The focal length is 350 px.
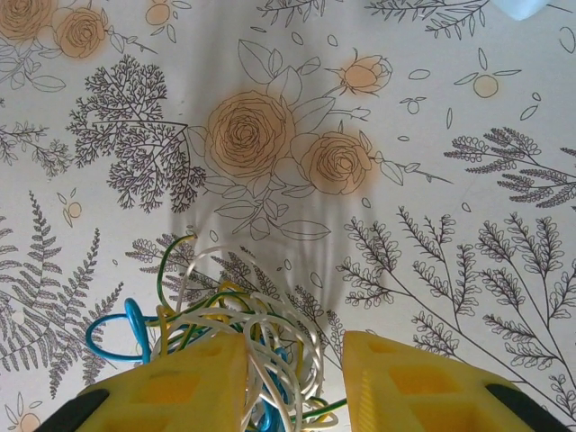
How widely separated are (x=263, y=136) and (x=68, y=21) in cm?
12.4

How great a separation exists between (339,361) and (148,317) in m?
0.081

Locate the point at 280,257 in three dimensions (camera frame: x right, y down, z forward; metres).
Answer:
(-0.004, 0.017, 0.145)

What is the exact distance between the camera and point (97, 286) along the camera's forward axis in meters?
0.159

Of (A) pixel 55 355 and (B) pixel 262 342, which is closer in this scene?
(B) pixel 262 342

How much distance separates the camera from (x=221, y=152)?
15.5cm

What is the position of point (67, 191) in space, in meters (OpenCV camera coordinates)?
(-0.108, -0.012, 0.168)

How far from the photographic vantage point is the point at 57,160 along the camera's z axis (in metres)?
0.171

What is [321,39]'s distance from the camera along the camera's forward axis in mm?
152

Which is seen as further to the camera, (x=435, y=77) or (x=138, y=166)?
(x=138, y=166)

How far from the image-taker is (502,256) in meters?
0.130

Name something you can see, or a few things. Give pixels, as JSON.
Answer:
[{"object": "thin cables", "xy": [269, 332]}]

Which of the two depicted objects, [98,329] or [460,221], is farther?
[98,329]

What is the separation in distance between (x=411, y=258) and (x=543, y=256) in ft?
0.153

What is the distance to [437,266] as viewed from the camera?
0.134 m

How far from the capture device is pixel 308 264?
0.469 ft

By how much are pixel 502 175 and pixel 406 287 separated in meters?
0.056

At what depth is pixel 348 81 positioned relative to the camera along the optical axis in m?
0.148
